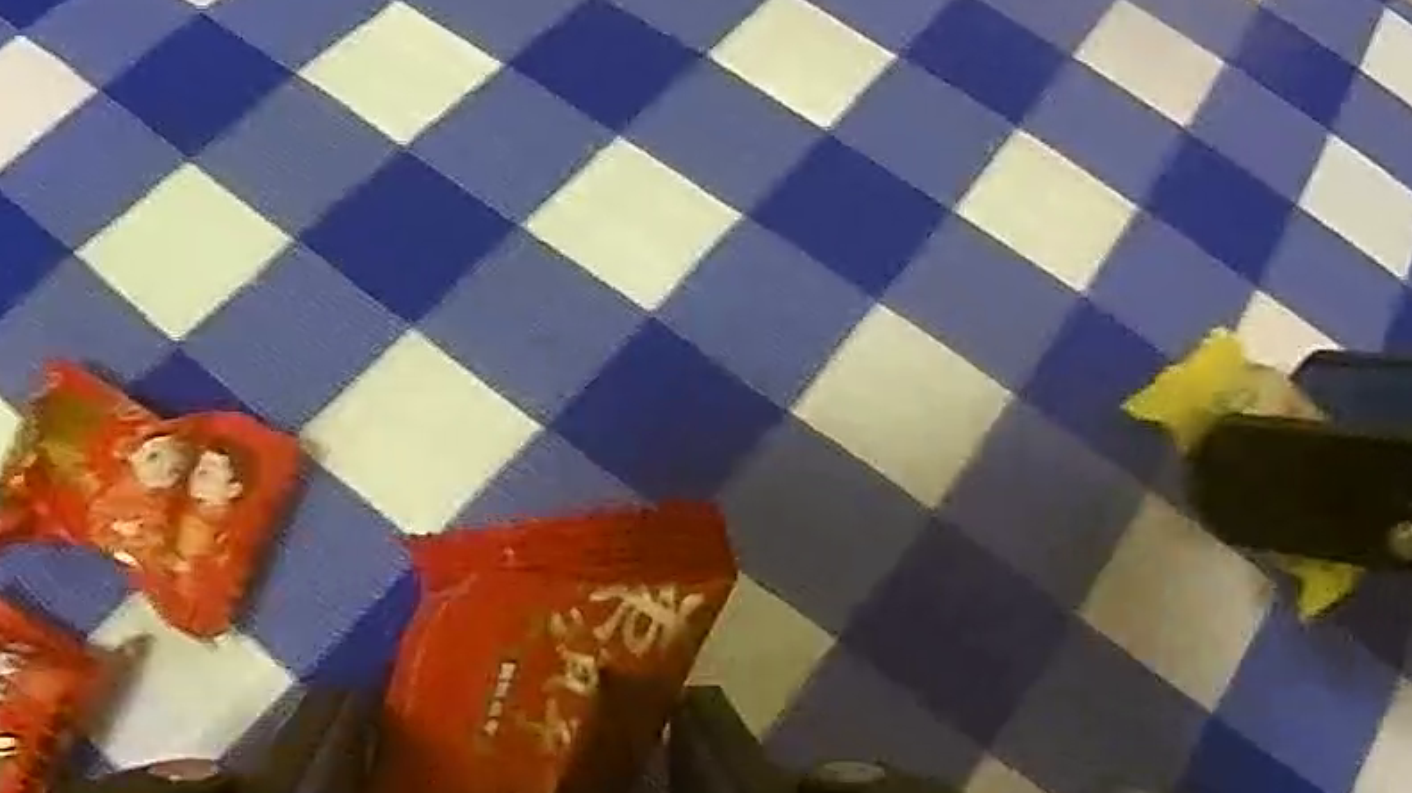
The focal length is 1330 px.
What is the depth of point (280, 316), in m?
0.220
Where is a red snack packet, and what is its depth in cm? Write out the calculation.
Pixel: (551, 642)
Edge pixels: (386, 708), (639, 768)
Size in pixels = √((639 - 386)² + (768 - 708)²) = 260 px
Actual size ≈ 2.9 cm
Depth = focal length · actual size / size in pixels = 1330 · 2.9 / 260 = 14.8 cm
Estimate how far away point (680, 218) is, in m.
0.232
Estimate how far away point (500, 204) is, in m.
0.233
